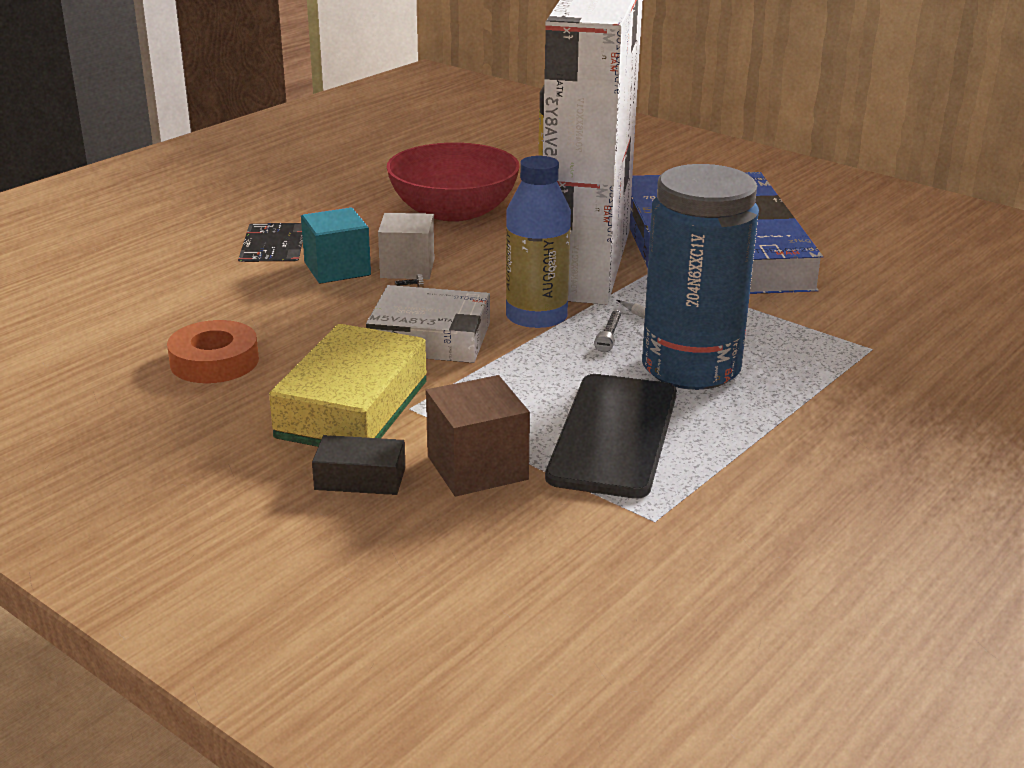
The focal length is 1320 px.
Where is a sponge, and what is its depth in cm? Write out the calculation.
Location: (348, 385)
Edges: (284, 377), (411, 399)
Span in the image = √((411 - 284)² + (399 - 377)²) = 129 px
True span ≈ 9.4 cm
Distance = focal length · true span / span in the image = 1320 · 9.4 / 129 = 96.2 cm
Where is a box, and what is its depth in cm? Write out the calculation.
Location: (435, 319)
Edges: (368, 319), (487, 328)
Span in the image = √((487 - 368)² + (328 - 319)²) = 119 px
True span ≈ 9.3 cm
Distance = focal length · true span / span in the image = 1320 · 9.3 / 119 = 103.2 cm
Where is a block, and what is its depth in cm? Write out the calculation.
Location: (406, 245)
Edges: (379, 246), (433, 246)
Span in the image = 433 - 379 = 54 px
True span ≈ 4.7 cm
Distance = focal length · true span / span in the image = 1320 · 4.7 / 54 = 114.9 cm
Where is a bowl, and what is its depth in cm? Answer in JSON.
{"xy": [453, 173], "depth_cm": 131.5}
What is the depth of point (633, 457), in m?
0.885
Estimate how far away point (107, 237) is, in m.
1.218
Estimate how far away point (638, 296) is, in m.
1.118
